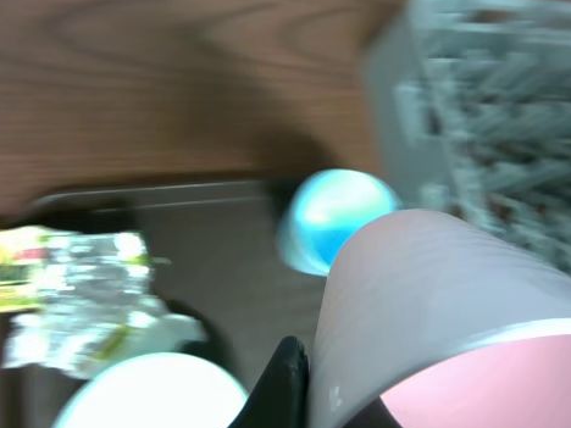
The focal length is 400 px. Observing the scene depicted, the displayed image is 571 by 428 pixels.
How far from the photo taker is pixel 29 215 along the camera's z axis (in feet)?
0.976

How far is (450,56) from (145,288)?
0.376m

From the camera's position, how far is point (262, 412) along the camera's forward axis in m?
0.060

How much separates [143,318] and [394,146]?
255mm

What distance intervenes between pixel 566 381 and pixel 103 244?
10.24 inches

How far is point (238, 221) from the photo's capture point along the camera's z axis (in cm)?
33.8

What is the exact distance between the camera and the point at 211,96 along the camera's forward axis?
361mm

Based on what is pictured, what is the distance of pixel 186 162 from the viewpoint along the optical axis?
1.117 ft

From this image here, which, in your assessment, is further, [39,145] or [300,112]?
[300,112]

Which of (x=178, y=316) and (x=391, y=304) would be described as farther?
(x=178, y=316)

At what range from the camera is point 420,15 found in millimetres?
320

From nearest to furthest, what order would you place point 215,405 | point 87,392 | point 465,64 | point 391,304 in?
point 391,304
point 87,392
point 215,405
point 465,64

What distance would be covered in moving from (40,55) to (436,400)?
1.224ft

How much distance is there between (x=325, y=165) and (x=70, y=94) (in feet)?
0.724

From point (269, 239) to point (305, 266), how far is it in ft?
0.175

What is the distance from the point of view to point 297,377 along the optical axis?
0.072 meters

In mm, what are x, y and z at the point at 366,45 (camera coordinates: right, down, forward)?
(88, -181, 420)

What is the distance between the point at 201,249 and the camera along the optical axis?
1.066 ft

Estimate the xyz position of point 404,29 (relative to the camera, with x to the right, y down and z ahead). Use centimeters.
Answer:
(10.4, -16.1, 33.9)

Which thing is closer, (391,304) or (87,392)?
(391,304)

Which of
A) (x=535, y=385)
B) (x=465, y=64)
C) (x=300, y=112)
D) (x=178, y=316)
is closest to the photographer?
(x=535, y=385)

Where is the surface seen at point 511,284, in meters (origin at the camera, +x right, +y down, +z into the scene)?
(0.037, 0.012, 0.063)

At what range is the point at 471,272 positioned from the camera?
0.070 meters
